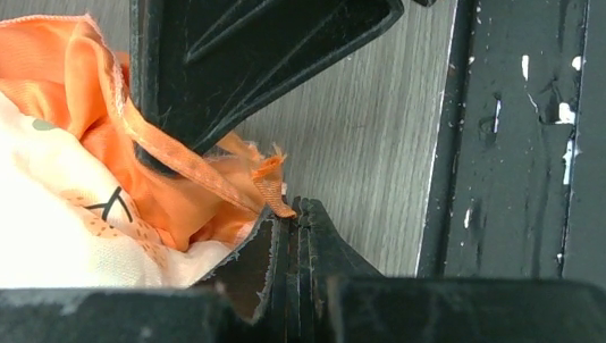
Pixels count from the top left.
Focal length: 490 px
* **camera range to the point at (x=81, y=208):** 5.8in
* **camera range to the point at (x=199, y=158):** 5.4in
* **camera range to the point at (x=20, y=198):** 5.5in
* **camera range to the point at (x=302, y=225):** 4.6in
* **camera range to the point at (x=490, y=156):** 10.7in
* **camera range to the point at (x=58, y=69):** 7.9in
